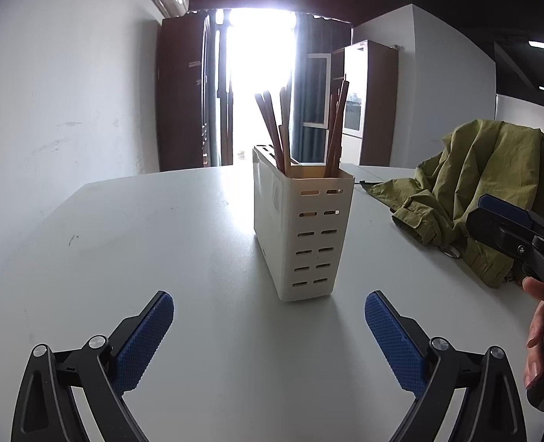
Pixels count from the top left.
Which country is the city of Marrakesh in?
Marrakesh is in Morocco.
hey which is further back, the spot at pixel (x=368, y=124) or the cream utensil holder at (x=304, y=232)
spot at pixel (x=368, y=124)
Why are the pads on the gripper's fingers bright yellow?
The pads on the gripper's fingers are blue, not yellow.
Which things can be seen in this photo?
There is a pale table with a slotted holder of brown sticks, a crumpled olive-green cloth garment, black gripper fingers with blue pads, part of a hand, and a bright window with curtains and cabinets behind.
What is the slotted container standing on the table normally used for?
Holding utensils such as chopsticks
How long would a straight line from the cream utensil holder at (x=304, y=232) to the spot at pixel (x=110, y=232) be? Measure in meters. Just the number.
0.430
